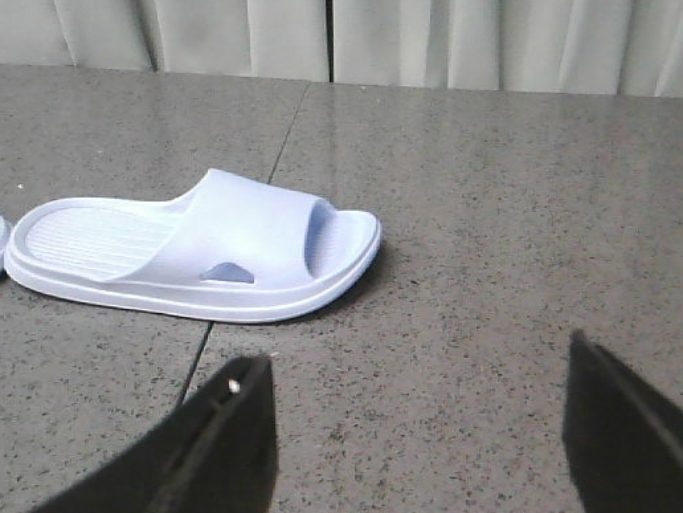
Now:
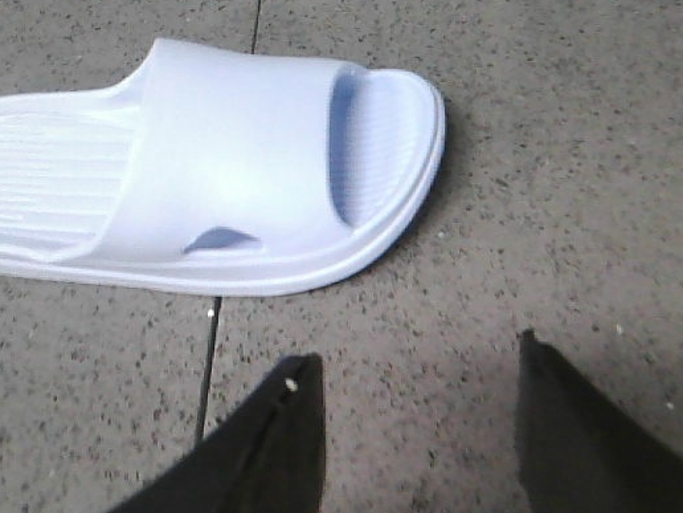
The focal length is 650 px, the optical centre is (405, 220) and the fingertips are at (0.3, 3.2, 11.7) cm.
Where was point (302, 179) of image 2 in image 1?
[287, 243]
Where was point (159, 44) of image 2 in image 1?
[212, 171]
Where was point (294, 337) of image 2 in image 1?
[261, 347]
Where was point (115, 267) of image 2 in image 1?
[147, 290]
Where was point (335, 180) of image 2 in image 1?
[307, 253]
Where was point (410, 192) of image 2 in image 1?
[354, 264]
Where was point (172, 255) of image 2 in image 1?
[193, 279]
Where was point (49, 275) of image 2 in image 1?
[94, 298]
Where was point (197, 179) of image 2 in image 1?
[222, 233]
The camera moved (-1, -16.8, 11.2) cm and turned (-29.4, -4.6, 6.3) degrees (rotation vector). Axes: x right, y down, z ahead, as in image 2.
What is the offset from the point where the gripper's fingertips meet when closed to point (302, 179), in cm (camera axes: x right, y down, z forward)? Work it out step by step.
In image 1: (287, 243)
Lens distortion: small
Corrected for the turn = (287, 243) rotated by (29.4, 4.6, -6.3) degrees = (314, -102)
Disparity in y = -102 - 179 = -281 px
Pixels from centre = -102 - 220 = -322 px
Depth = (focal length * move down - pixels from centre * move ahead) / disparity = (650 * (-16.8) - (-322) * 11.2) / (-281) = (-10920 - (-3606.4)) / (-281) = -7313.6 / (-281) = 26.0 cm
Right of the camera = (x - centre x) * depth / focal length = (302 - 405) * 26.0 / 650 = -4.1 cm
Down from the camera = (y - centre y) * depth / focal length = (179 - 220) * 26.0 / 650 = -1.6 cm
From the fingertips = (right, down, depth) - fingertips = (-4.1, -1.6, 26.0) - (0.3, 3.2, 11.7) = (-4.4, -4.8, 14.3) cm
If I closed now, would that point be between the fingertips? no
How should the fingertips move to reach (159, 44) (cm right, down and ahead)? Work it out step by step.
In image 1: (212, 171)
Lens distortion: small
Corrected for the turn = (212, 171) rotated by (29.4, 4.6, -6.3) degrees = (213, -182)
Disparity in y = -182 - 44 = -226 px
Pixels from centre = -182 - 220 = -402 px
Depth = (focal length * move down - pixels from centre * move ahead) / disparity = (650 * (-16.8) - (-402) * 11.2) / (-226) = (-10920 - (-4502.4)) / (-226) = -6417.6 / (-226) = 28.4 cm
Right of the camera = (x - centre x) * depth / focal length = (159 - 405) * 28.4 / 650 = -10.7 cm
Down from the camera = (y - centre y) * depth / focal length = (44 - 220) * 28.4 / 650 = -7.7 cm
From the fingertips = (right, down, depth) - fingertips = (-10.7, -7.7, 28.4) - (0.3, 3.2, 11.7) = (-11.0, -10.9, 16.7) cm
If I closed now, would that point be between the fingertips? no
